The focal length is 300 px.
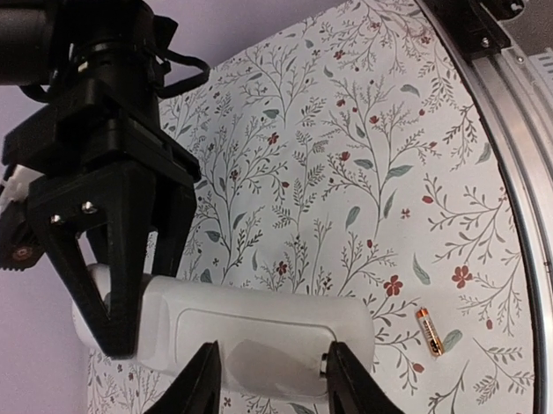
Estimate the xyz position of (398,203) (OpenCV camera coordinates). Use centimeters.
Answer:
(11.9, -0.3, 27.7)

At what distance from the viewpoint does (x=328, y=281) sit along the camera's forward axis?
0.288 m

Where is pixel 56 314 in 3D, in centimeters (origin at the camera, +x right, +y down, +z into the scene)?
(-45.5, 22.5, 48.1)

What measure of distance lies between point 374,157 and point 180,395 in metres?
0.296

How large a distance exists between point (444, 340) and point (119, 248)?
24.6 cm

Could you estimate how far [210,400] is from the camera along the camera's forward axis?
79mm

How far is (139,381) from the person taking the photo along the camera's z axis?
1.253 feet

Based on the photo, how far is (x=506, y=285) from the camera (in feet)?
0.635

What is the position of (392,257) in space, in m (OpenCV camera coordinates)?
(0.107, 0.047, 0.261)

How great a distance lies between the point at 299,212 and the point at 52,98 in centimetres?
26.7

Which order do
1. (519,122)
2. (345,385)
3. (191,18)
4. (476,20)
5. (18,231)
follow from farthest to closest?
(191,18), (476,20), (519,122), (18,231), (345,385)

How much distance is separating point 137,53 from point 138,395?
18.51 inches

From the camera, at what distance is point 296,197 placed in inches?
13.68

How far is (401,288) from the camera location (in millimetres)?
247

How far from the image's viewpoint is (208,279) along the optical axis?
37.7 cm

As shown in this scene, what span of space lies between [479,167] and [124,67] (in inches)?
11.60

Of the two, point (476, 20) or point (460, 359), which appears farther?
point (476, 20)

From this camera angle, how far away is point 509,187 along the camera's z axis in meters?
0.217

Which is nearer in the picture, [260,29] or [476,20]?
[476,20]

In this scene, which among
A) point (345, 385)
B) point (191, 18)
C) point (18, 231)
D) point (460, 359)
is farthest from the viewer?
point (191, 18)

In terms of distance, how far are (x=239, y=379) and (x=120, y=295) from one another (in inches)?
2.21

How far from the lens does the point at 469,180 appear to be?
0.793 feet

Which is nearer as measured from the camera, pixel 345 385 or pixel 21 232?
pixel 345 385
